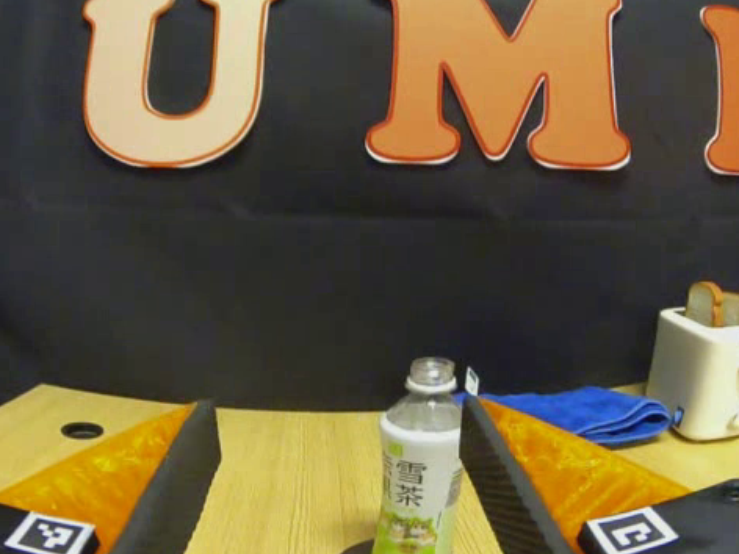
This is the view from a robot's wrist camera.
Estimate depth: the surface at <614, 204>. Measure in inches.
It's 22.7 inches away.

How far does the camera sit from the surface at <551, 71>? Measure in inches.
Somewhere near 20.8 inches.

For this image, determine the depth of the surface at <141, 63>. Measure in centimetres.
I'd say 53.5 centimetres.

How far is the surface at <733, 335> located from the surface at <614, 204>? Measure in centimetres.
Looks like 24.7 centimetres.

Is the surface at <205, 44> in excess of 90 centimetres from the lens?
No

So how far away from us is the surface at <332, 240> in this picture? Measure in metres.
Maybe 0.567 metres.

